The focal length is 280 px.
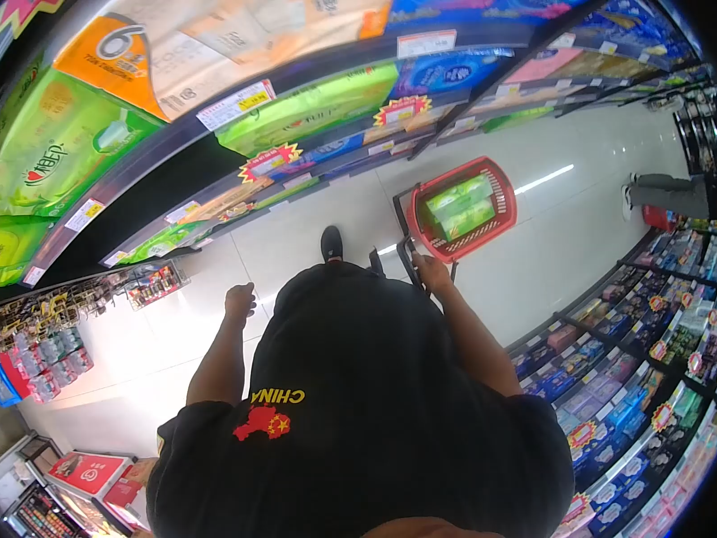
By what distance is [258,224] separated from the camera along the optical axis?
125.4 cm

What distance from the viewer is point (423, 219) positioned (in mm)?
1177

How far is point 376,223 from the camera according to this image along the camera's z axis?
1.390 metres

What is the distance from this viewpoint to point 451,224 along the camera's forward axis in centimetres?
109.6

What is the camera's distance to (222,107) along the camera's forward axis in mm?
263

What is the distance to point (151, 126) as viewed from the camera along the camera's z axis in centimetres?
22.4

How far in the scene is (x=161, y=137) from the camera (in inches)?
9.92

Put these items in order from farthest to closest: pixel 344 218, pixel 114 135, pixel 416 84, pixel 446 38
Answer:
1. pixel 344 218
2. pixel 416 84
3. pixel 446 38
4. pixel 114 135

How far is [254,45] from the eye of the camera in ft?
0.607

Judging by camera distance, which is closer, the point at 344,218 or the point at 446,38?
the point at 446,38

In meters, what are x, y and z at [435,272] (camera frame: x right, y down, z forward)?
(0.167, 0.007, 0.587)

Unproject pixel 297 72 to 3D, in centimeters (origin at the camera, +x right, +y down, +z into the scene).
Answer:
(-6.9, -23.6, 26.6)

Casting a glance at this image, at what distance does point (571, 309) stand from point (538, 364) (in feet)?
1.858

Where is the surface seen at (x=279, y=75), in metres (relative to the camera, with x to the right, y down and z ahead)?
(-0.088, -0.228, 0.258)

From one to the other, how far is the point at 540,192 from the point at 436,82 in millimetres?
1417

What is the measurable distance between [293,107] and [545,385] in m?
1.510

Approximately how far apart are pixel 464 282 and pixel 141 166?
1622 millimetres

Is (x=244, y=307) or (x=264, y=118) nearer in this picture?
(x=264, y=118)

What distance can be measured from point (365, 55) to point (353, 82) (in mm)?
84

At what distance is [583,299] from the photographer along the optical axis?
4.942 feet

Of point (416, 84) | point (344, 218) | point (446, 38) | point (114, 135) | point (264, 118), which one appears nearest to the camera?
point (114, 135)

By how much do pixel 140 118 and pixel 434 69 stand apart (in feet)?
1.660
